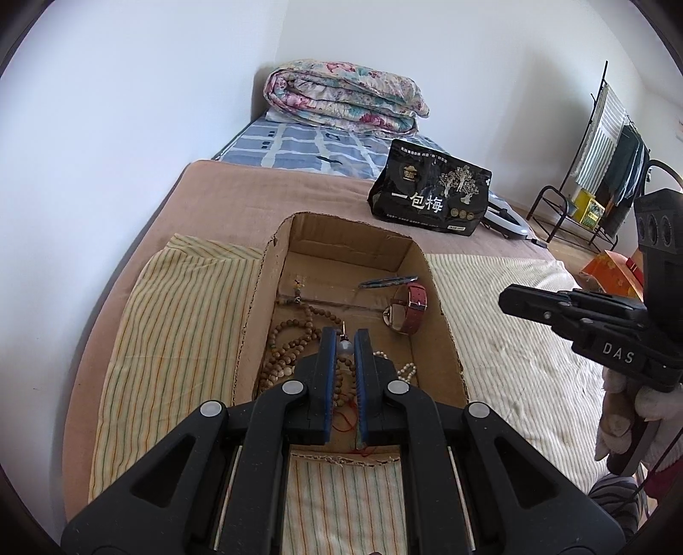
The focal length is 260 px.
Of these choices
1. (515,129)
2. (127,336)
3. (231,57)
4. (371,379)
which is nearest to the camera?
(371,379)

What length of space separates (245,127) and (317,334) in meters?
0.979

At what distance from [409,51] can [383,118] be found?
0.682m

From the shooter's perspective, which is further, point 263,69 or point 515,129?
point 515,129

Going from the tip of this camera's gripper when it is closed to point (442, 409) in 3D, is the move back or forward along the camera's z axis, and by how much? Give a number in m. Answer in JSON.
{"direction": "back", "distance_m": 0.059}

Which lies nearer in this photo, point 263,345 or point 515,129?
point 263,345

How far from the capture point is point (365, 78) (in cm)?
88.9

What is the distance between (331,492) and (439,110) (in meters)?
1.892

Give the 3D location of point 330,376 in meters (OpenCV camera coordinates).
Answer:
(-0.004, 0.037, 0.086)

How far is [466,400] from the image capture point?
0.175m

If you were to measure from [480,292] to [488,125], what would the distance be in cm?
177.5

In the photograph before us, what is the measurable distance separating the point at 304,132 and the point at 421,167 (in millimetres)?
649

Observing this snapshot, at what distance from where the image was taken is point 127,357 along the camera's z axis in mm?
183

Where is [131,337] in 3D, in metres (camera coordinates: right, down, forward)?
(-0.214, 0.069, 0.197)

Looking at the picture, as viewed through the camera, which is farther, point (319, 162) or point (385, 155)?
point (385, 155)

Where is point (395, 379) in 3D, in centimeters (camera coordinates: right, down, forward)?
(1.9, 3.8, 8.5)

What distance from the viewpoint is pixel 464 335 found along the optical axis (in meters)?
0.306

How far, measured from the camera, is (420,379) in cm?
24.0

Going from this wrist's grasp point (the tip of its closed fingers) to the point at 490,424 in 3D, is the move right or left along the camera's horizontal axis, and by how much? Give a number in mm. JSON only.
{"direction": "right", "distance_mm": 43}

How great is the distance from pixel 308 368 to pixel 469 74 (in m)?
1.959

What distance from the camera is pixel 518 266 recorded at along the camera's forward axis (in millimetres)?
481

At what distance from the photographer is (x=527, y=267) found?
48.8 cm

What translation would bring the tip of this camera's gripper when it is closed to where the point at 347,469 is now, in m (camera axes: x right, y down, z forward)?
(0.005, 0.131, 0.042)

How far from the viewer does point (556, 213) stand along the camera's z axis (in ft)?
6.191

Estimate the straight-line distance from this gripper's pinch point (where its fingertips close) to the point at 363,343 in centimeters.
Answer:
2.7

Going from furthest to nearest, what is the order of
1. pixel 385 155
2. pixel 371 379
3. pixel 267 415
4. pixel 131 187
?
pixel 385 155 > pixel 131 187 > pixel 371 379 > pixel 267 415

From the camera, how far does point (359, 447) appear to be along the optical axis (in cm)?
18.4
